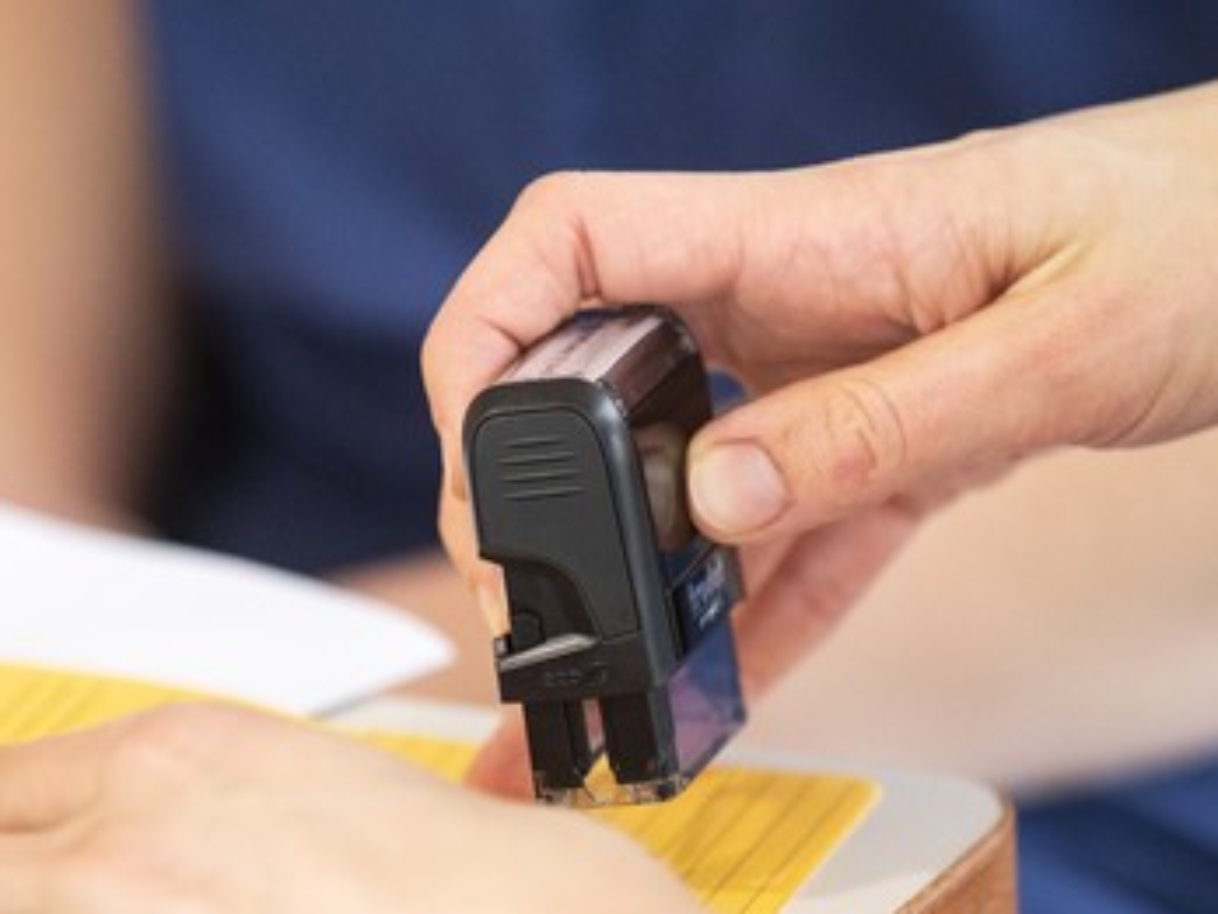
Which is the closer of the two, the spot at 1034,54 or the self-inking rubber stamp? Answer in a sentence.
Looking at the spot at 1034,54 and the self-inking rubber stamp, what sits nearer the lens is the self-inking rubber stamp.
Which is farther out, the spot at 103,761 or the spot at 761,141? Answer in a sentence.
Ranking the spot at 103,761 and the spot at 761,141 by depth, the farther comes out as the spot at 761,141.
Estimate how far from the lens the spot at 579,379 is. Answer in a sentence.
The distance from the camera to the spot at 579,379 is 69.4 centimetres.
